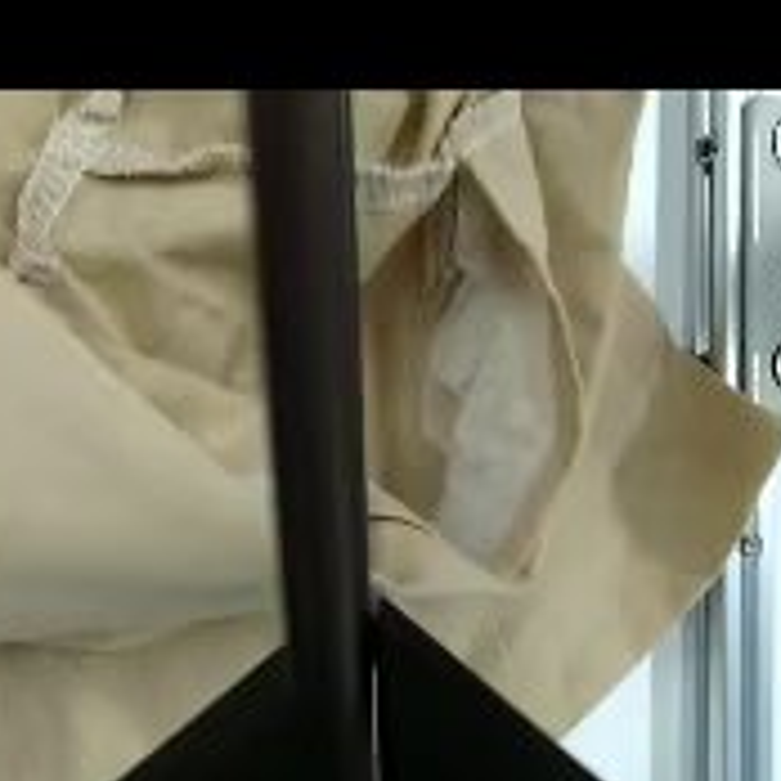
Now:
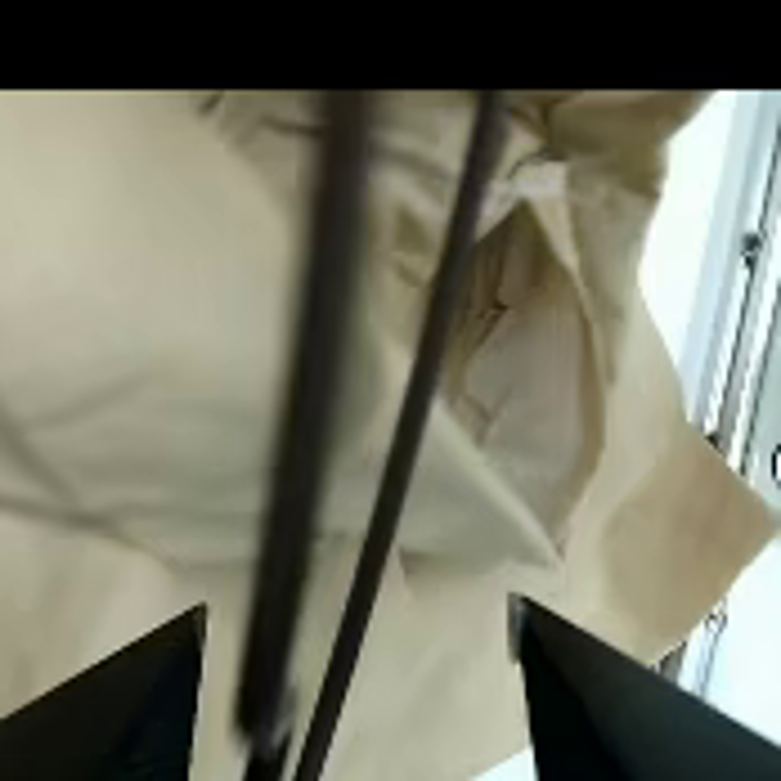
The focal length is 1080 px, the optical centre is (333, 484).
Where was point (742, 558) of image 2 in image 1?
[758, 477]
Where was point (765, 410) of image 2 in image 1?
[753, 317]
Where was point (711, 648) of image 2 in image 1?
[756, 573]
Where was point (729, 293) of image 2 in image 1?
[693, 206]
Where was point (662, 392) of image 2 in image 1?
[641, 325]
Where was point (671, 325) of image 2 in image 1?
[637, 253]
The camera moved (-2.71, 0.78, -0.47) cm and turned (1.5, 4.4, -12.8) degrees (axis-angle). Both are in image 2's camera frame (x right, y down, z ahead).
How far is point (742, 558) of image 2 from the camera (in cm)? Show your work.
Same point in image 1: (758, 477)
Lens distortion: small
Without the rotation = (758, 477) rotated by (-1.5, -4.4, 12.8) degrees = (654, 588)
Parallax in x = 654 - 742 = -88 px
Pixels from centre = 654 - 333 = 321 px
Depth = (focal length × move right - pixels from centre × move ahead) / parallax = (1080 × (-2.71) - 321 × (-0.47)) / (-88) = (-2926.8 - (-150.87)) / (-88) = -2775.93 / (-88) = 31.5 cm
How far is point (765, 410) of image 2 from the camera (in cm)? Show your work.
Same point in image 1: (753, 317)
Lens distortion: small
Without the rotation = (753, 317) rotated by (-1.5, -4.4, 12.8) degrees = (682, 435)
Parallax in x = 682 - 765 = -83 px
Pixels from centre = 682 - 333 = 349 px
Depth = (focal length × move right - pixels from centre × move ahead) / parallax = (1080 × (-2.71) - 349 × (-0.47)) / (-83) = (-2926.8 - (-164.03)) / (-83) = -2762.77 / (-83) = 33.3 cm
